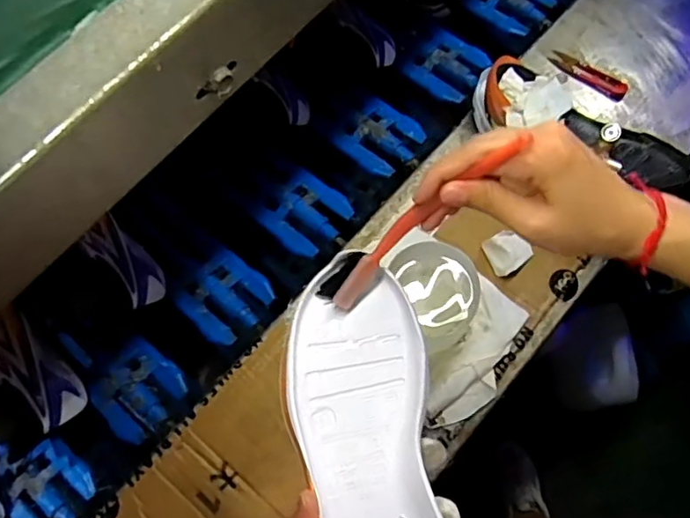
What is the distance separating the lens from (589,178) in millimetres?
313

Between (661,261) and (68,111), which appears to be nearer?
(68,111)

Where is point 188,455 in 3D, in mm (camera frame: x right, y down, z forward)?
(-157, 199, 599)

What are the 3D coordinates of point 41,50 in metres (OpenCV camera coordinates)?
(-0.156, -0.107, 0.313)

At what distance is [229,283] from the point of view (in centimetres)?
69.4

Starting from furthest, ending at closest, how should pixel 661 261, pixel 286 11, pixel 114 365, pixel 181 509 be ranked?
pixel 114 365
pixel 181 509
pixel 286 11
pixel 661 261

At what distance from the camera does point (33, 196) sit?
0.310 m

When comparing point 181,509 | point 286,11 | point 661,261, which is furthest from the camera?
point 181,509

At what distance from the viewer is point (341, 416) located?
37.4 centimetres

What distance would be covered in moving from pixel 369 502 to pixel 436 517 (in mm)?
42

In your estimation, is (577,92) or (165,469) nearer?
(165,469)

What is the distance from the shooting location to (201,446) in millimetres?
603

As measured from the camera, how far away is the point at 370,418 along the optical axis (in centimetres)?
37.4

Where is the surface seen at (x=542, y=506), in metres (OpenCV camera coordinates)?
(0.399, 0.499, 1.155)

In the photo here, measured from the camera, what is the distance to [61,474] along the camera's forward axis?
0.649 m

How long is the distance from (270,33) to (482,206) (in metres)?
0.176

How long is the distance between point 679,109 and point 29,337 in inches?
31.62

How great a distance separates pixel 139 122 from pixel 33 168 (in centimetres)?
6.4

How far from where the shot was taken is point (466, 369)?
0.595m

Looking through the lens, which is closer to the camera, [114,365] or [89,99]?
[89,99]

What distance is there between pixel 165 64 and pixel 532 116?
43.6cm

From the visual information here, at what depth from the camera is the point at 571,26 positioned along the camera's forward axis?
2.446 ft

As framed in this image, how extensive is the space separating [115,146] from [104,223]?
37.4 cm
